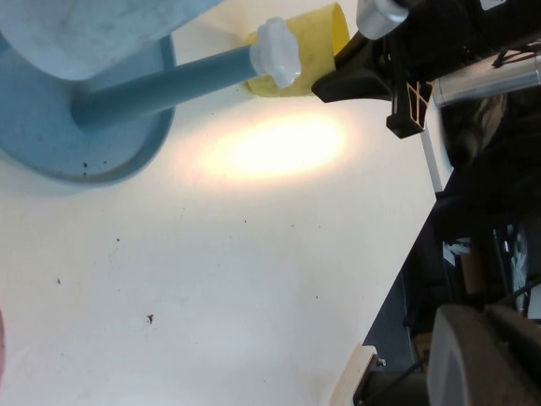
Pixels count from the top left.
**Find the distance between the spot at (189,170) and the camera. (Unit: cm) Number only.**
44.6

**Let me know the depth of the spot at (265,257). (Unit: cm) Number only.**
52.3

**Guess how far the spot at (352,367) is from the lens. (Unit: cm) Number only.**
56.8

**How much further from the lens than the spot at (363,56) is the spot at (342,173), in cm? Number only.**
26.4

